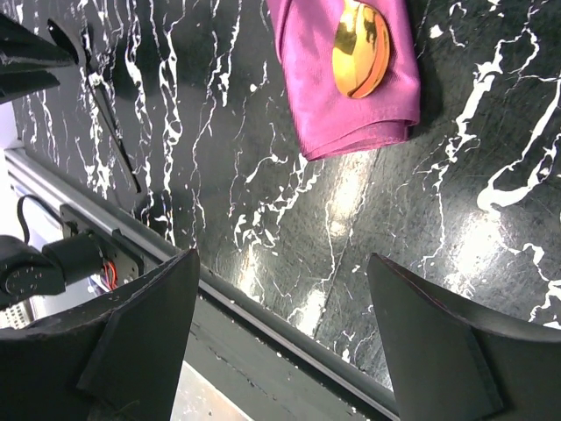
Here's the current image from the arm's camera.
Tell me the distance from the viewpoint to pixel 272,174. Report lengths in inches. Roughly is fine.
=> 11 inches
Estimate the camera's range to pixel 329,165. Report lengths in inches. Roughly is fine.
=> 10 inches
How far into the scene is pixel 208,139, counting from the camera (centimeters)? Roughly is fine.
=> 32 centimeters
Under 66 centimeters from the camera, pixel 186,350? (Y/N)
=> Y
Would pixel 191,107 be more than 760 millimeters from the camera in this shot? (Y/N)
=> N
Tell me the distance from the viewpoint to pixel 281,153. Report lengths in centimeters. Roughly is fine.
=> 28 centimeters
